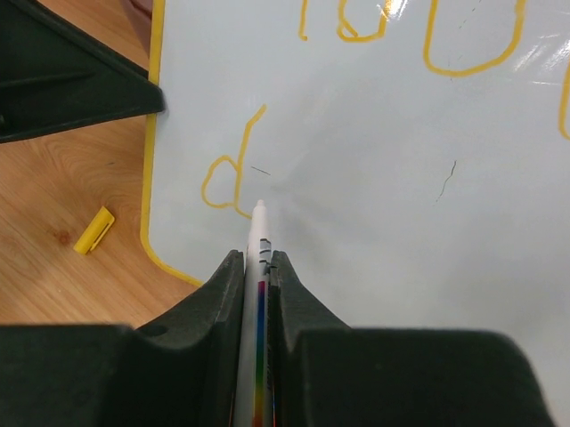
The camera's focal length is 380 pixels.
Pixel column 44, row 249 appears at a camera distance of 31.3 cm.
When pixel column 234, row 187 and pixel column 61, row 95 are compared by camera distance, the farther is pixel column 234, row 187.
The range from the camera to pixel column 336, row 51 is 16.5 cm.
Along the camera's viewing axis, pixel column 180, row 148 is 21.8 cm out.
